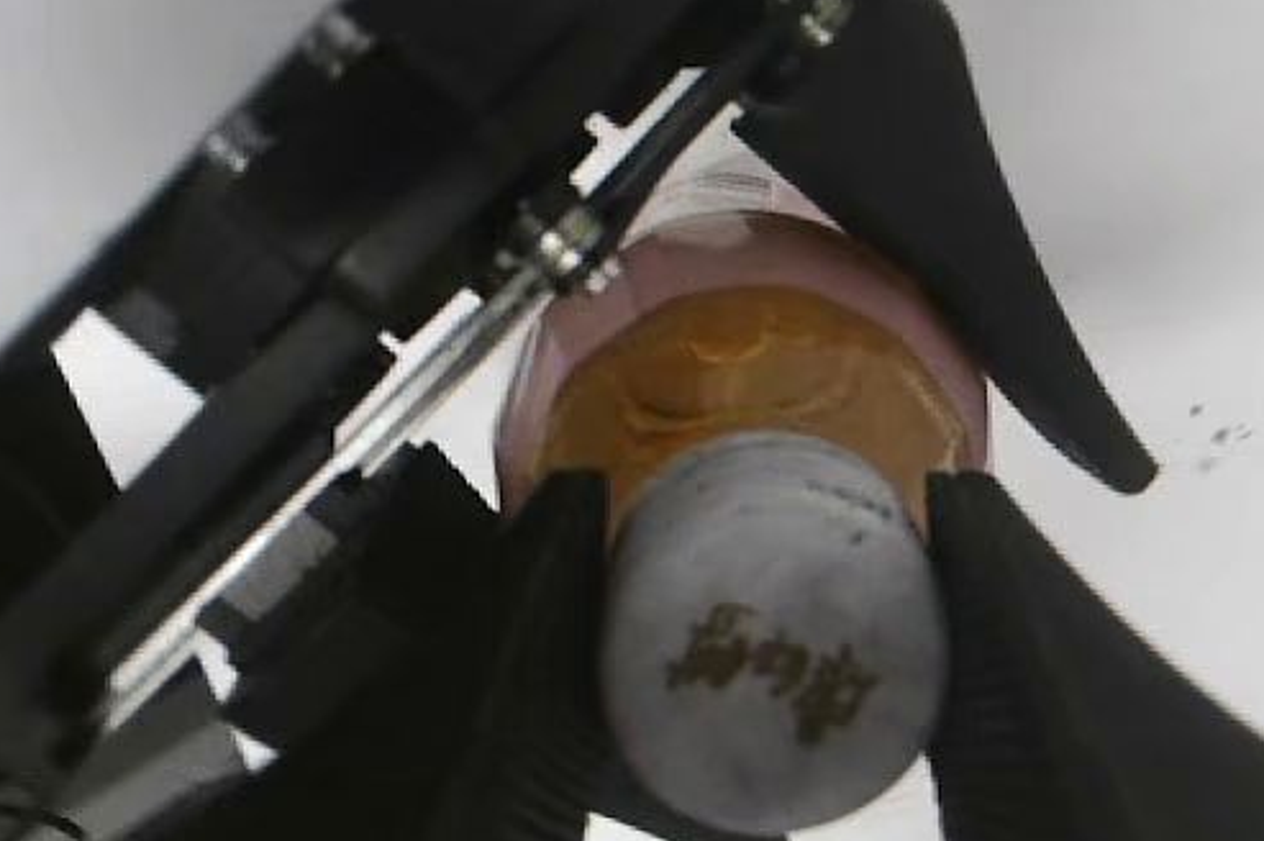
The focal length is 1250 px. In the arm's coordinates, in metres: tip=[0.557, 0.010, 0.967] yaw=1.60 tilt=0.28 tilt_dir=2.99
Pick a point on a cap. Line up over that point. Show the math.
Cap: at (773, 639)
Going straight down, the gripper lands at: (773, 573)
Error right in the image ≈ -0.002 m
Error up in the image ≈ 0.005 m, after correcting for the viewing angle (in raw pixels, the point is below the landing spot)
Image right, in the arm's axes = (cos(yaw), sin(yaw)) = (cos(1.60), sin(1.60)) = (-0.029, 1.000)
Image up, in the arm's axes = (-sin(yaw), cos(yaw)) = (-1.000, -0.029)
Move = error right × image right + error up × image up = -0.002 × (-0.029, 1.000) + 0.005 × (-1.000, -0.029) = (-0.005, -0.002) m
Goal = tip + move = (0.557, 0.010) + (-0.005, -0.002) = (0.552, 0.008) m
Length of the move = √((-0.005)² + (-0.002)²) = 0.005 m
Lined up already (within 0.02 m)? 0.005 < 0.02, so yes
